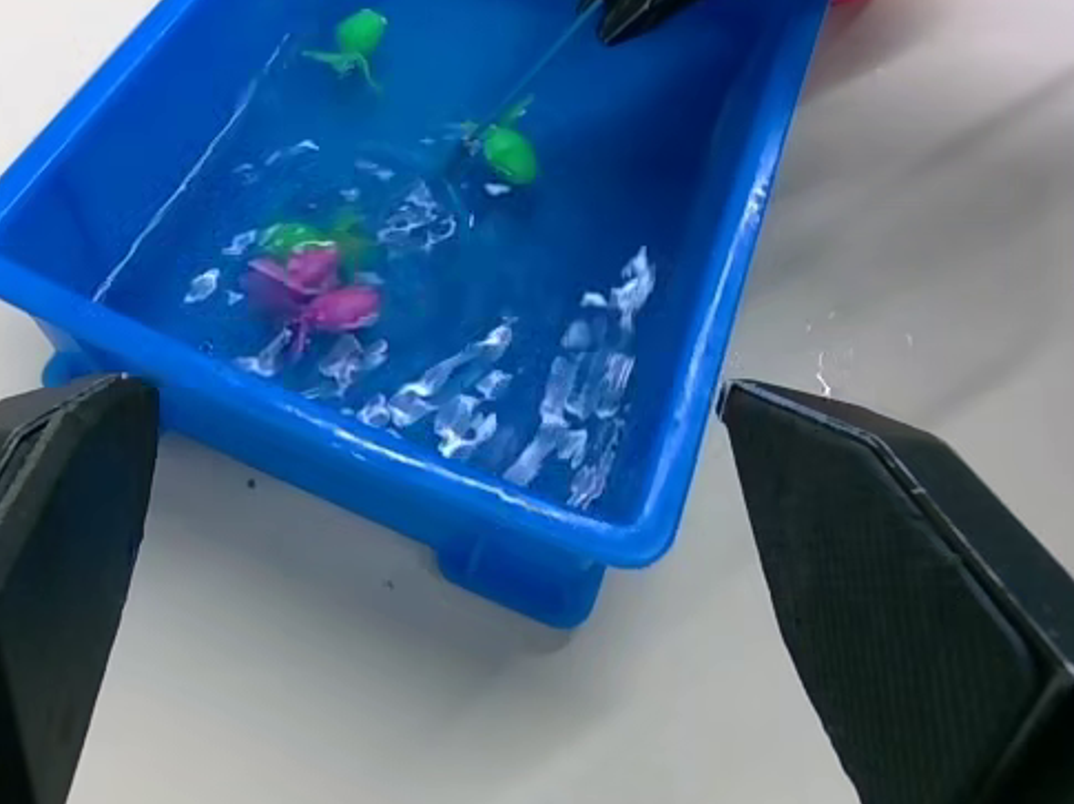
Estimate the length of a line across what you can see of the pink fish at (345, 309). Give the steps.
Actual span ≈ 2.7 cm
Edges: (298, 330), (379, 296)
Span in pixels = √((379 − 298)² + (330 − 296)²) = 88 px
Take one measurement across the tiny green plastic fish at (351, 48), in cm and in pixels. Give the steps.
Actual span ≈ 2.5 cm
Edges: (341, 71), (368, 10)
Span in pixels = √((368 − 341)² + (71 − 10)²) = 67 px
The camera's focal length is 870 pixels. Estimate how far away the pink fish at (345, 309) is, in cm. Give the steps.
Depth = focal length × actual span ÷ span in pixels = 870 × 2.7 ÷ 88 = 26.7 cm
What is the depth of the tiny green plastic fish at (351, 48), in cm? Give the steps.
Depth = focal length × actual span ÷ span in pixels = 870 × 2.5 ÷ 67 = 32.5 cm
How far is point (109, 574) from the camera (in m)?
0.082
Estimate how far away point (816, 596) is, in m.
0.079
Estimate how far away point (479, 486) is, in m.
0.185
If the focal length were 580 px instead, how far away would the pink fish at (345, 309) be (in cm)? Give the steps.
Depth = focal length × actual span ÷ span in pixels = 580 × 2.7 ÷ 88 = 17.8 cm
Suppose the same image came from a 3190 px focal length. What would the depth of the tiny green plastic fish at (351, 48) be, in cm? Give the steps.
Depth = focal length × actual span ÷ span in pixels = 3190 × 2.5 ÷ 67 = 119.0 cm
